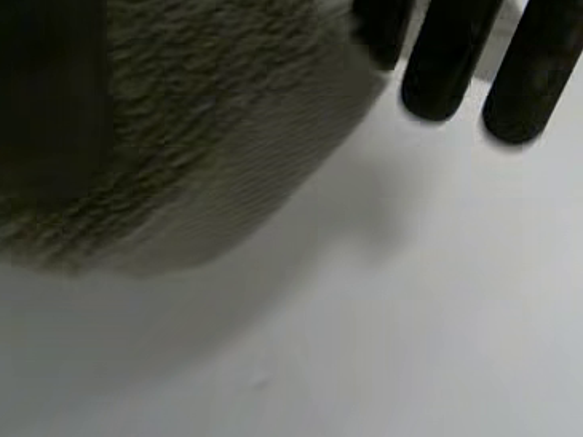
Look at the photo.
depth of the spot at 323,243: 0.18 metres
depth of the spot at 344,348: 0.17 metres
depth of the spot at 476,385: 0.19 metres
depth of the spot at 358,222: 0.19 metres
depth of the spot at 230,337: 0.15 metres
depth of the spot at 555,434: 0.20 metres
